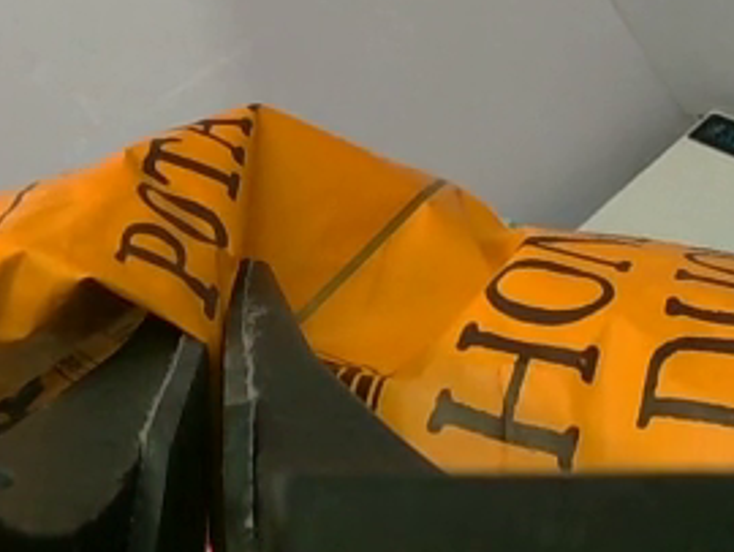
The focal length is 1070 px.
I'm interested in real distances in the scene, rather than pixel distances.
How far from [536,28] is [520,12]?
0.023 meters

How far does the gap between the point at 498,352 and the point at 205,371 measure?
0.193ft

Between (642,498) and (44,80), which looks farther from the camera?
(44,80)

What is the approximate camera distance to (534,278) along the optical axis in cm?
16.5

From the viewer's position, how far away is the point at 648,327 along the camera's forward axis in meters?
0.155

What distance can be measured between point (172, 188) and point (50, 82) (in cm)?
73.5

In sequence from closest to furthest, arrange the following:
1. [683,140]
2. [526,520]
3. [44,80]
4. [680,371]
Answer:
[526,520]
[680,371]
[44,80]
[683,140]

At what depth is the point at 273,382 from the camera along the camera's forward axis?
0.321ft

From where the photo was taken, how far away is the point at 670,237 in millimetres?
913

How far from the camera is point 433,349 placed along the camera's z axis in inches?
6.13

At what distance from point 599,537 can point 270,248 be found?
0.122m

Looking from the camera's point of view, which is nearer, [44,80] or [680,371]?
[680,371]

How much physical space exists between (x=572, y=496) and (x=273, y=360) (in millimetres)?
70

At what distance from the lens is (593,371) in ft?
0.493

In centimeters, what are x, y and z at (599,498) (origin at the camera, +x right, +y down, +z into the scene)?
(0.7, 0.7, 3.6)

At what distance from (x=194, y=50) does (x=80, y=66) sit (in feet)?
0.307

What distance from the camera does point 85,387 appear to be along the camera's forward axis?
9.3 cm

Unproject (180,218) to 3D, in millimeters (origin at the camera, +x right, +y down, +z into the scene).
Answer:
(-23, -7, 129)

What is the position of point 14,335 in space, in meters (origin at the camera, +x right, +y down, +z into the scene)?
(-0.040, 0.007, 0.120)

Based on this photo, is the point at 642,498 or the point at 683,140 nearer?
the point at 642,498

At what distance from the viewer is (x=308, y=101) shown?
2.955 ft

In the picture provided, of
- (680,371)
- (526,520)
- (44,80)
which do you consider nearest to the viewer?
(526,520)

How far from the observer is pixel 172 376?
99 millimetres
